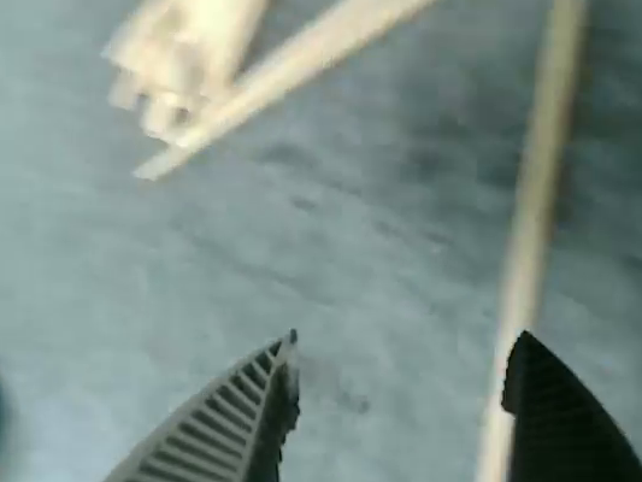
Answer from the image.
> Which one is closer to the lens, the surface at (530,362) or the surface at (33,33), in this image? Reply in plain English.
The surface at (530,362) is in front.
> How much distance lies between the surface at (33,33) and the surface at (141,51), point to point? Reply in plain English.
About 4.8 inches apart.
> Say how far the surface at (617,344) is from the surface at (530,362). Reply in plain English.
Just about 2.6 inches.
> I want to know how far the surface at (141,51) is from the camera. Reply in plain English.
Depth: 10.9 inches.
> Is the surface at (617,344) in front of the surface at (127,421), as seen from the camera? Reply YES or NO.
YES
